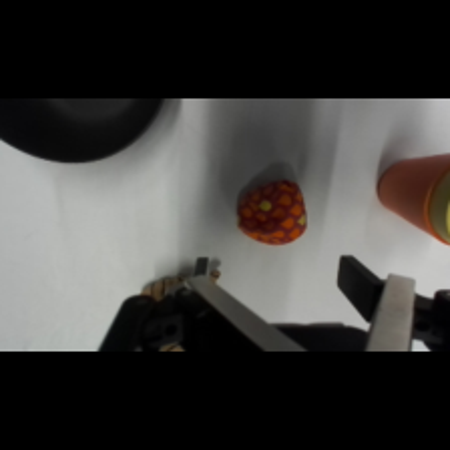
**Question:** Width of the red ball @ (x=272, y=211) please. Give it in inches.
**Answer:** It's about 2.6in across.

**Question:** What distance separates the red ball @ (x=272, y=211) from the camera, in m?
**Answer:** It's roughly 0.237m from the lens.

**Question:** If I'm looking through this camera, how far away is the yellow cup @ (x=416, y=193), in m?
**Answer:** Close to 0.212m.

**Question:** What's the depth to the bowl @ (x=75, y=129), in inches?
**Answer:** It's about 9.5in away.

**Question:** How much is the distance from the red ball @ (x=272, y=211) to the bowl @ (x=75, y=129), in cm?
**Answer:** roughly 21.1cm

